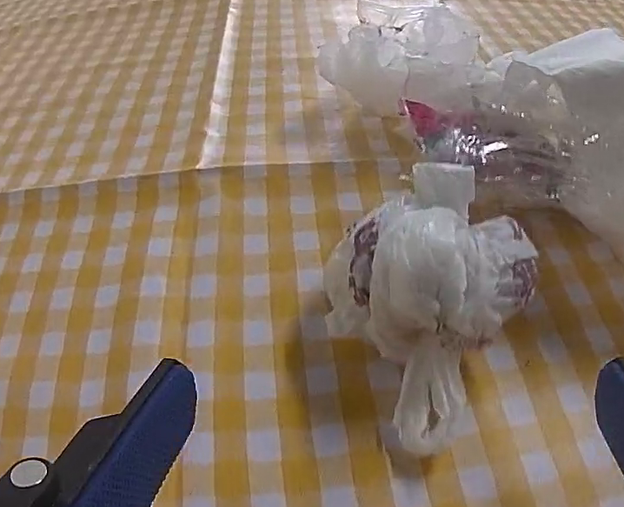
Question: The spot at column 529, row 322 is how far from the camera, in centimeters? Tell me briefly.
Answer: In this image, the depth of the spot at column 529, row 322 is roughly 19.5 centimeters.

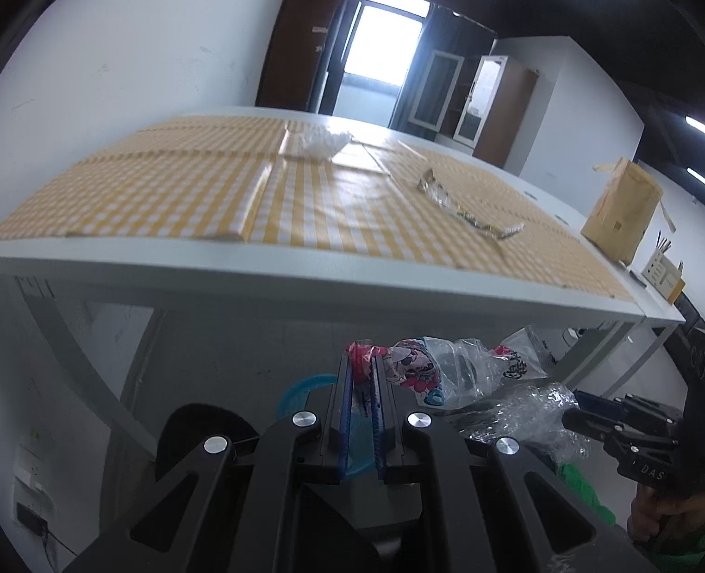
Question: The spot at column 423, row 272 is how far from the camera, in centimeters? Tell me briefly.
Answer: In this image, the depth of the spot at column 423, row 272 is roughly 23.6 centimeters.

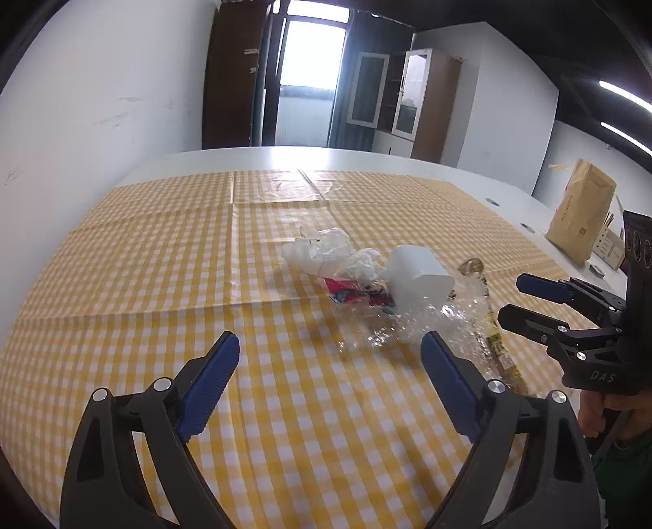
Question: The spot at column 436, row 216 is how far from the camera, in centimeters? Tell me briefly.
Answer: In this image, the depth of the spot at column 436, row 216 is roughly 56.2 centimeters.

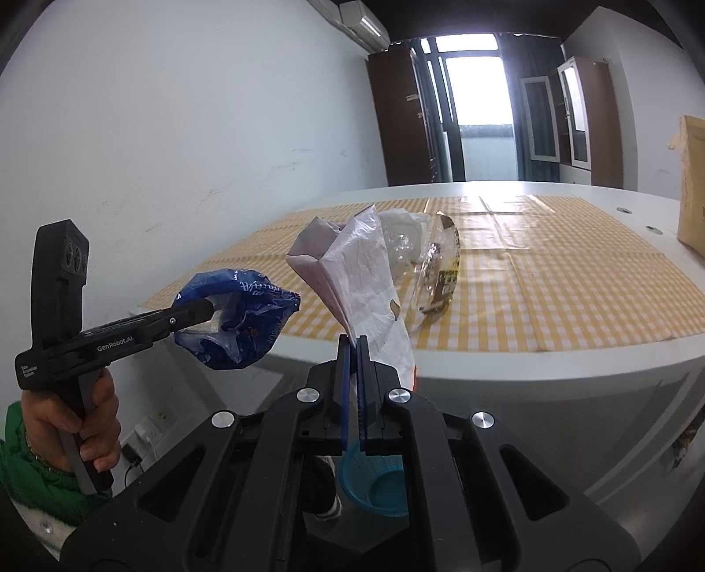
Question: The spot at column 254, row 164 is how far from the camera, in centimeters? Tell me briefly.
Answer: In this image, the depth of the spot at column 254, row 164 is roughly 99.3 centimeters.

